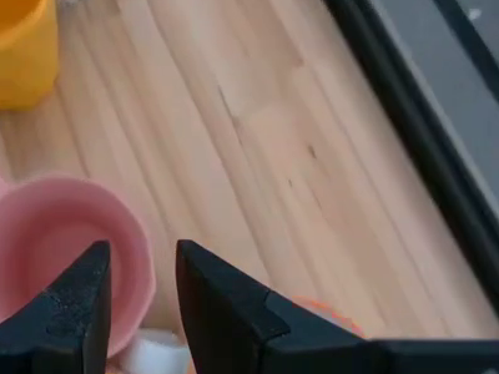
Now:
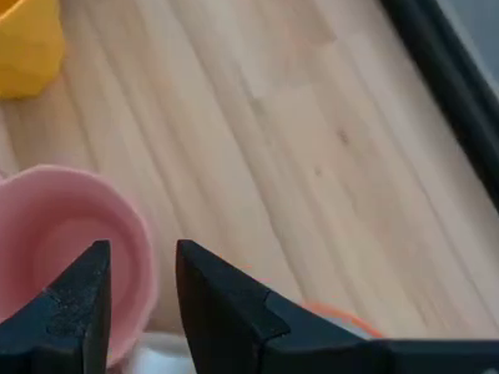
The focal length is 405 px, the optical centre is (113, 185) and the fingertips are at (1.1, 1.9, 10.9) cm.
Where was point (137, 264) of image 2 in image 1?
[133, 263]
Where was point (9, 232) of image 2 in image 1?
[13, 234]
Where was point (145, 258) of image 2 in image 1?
[141, 258]
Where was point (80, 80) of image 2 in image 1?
[72, 93]
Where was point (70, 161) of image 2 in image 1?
[63, 168]
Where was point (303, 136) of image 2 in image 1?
[277, 150]
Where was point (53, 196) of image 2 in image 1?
[55, 201]
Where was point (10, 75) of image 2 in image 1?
[10, 89]
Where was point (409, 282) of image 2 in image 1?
[370, 280]
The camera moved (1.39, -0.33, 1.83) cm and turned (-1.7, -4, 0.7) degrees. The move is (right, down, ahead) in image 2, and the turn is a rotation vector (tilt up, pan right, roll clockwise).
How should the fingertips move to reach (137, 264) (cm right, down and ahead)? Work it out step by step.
Match in image 1: (133, 263)
Lens distortion: small
Corrected for the turn = (133, 263) rotated by (1.7, 4, -0.7) degrees = (162, 251)
Parallax in x = 162 − 137 = 25 px
Pixels from centre = 162 − 113 = 49 px
Depth = (focal length × move right − pixels from centre × move ahead) ÷ parallax = (405 × 1.39 − 49 × 1.83) ÷ 25 = (562.95 − 89.67) ÷ 25 = 473.28 ÷ 25 = 18.9 cm
Right of the camera = (x − centre x) × depth ÷ focal length = (137 − 113) × 18.9 ÷ 405 = 1.1 cm
Down from the camera = (y − centre y) × depth ÷ focal length = (264 − 185) × 18.9 ÷ 405 = 3.7 cm
From the fingertips = (right, down, depth) − fingertips = (1.1, 3.7, 18.9) − (1.1, 1.9, 10.9) = (0.0, 1.8, 8.0) cm
Between the fingers? no
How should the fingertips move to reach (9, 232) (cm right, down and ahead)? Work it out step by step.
Match in image 1: (13, 234)
Lens distortion: small
Corrected for the turn = (13, 234) rotated by (1.7, 4, -0.7) degrees = (43, 222)
Parallax in x = 43 − 9 = 34 px
Pixels from centre = 43 − 113 = -70 px
Depth = (focal length × move right − pixels from centre × move ahead) ÷ parallax = (405 × 1.39 − (-70) × 1.83) ÷ 34 = (562.95 − (-128.1)) ÷ 34 = 691.05 ÷ 34 = 20.3 cm
Right of the camera = (x − centre x) × depth ÷ focal length = (9 − 113) × 20.3 ÷ 405 = -5.2 cm
Down from the camera = (y − centre y) × depth ÷ focal length = (232 − 185) × 20.3 ÷ 405 = 2.4 cm
From the fingertips = (right, down, depth) − fingertips = (-5.2, 2.4, 20.3) − (1.1, 1.9, 10.9) = (-6.3, 0.5, 9.4) cm
Between the fingers? no
